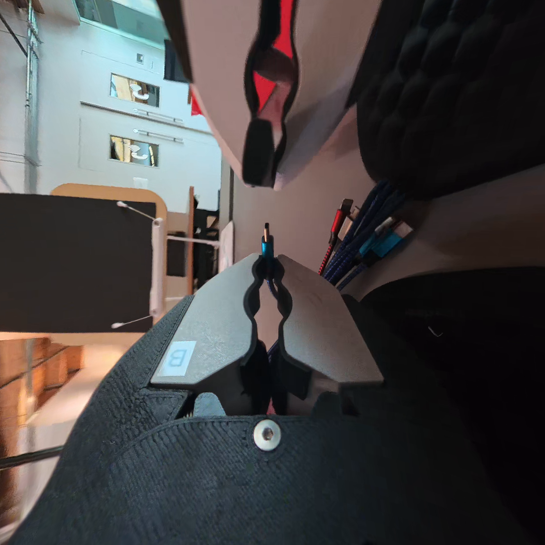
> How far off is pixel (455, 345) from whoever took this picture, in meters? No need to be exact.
0.1m
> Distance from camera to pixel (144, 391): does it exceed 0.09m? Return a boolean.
false
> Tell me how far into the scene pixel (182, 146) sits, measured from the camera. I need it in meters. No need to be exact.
4.6m
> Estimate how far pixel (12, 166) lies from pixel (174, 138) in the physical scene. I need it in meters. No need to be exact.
2.5m
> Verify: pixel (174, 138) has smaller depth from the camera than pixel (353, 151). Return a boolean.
false
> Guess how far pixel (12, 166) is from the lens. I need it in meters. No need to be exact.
3.6m
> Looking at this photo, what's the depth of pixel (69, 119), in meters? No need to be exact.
3.9m
